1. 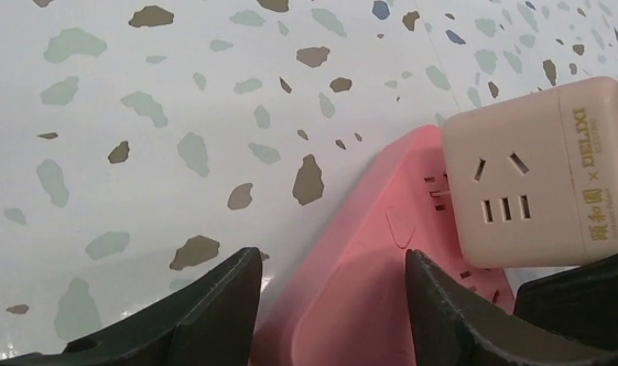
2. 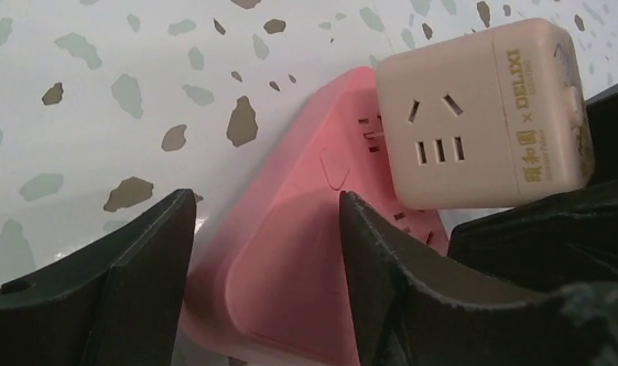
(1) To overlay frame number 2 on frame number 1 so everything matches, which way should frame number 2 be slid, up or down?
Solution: down
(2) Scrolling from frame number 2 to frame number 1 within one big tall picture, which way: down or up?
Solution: up
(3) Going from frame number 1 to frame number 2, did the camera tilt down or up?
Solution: down
